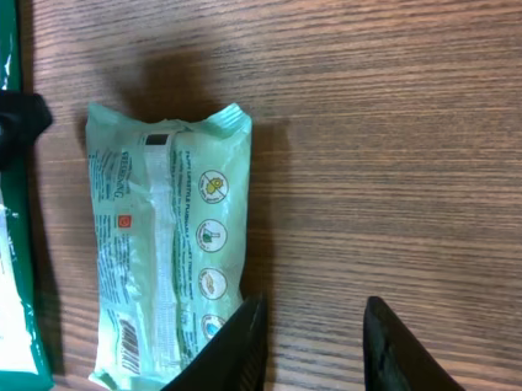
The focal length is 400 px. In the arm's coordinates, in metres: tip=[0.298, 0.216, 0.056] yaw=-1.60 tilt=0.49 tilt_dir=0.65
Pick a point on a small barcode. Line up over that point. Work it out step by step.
Small barcode: pixel (128, 347)
Spot straight below the gripper: (369, 249)
Offset right in the image ~ -0.102 m
Offset up in the image ~ -0.047 m
Image right, in the arm's axes = (cos(yaw), sin(yaw)) = (cos(-1.60), sin(-1.60)) = (-0.029, -1.000)
Image up, in the arm's axes = (-sin(yaw), cos(yaw)) = (1.000, -0.029)
Move = offset right * image right + offset up * image up = -0.102 * (-0.029, -1.000) + (-0.047) * (1.000, -0.029) = (-0.044, 0.103) m
New position = tip + move = (0.298, 0.216) + (-0.044, 0.103) = (0.254, 0.319) m
Length of the move = sqrt((-0.044)**2 + 0.103**2) = 0.112 m
Lined up before moving (within 0.02 m)? 0.112 >= 0.02, so no
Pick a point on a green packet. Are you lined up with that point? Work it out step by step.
Green packet: pixel (169, 165)
Spot straight below the gripper: (369, 249)
Offset right in the image ~ -0.075 m
Offset up in the image ~ 0.033 m
Image right, in the arm's axes = (cos(yaw), sin(yaw)) = (cos(-1.60), sin(-1.60)) = (-0.029, -1.000)
Image up, in the arm's axes = (-sin(yaw), cos(yaw)) = (1.000, -0.029)
Move = offset right * image right + offset up * image up = -0.075 * (-0.029, -1.000) + 0.033 * (1.000, -0.029) = (0.035, 0.074) m
New position = tip + move = (0.298, 0.216) + (0.035, 0.074) = (0.333, 0.290) m
Length of the move = sqrt(0.035**2 + 0.074**2) = 0.082 m
Lined up (within 0.02 m)? 0.082 >= 0.02, so no
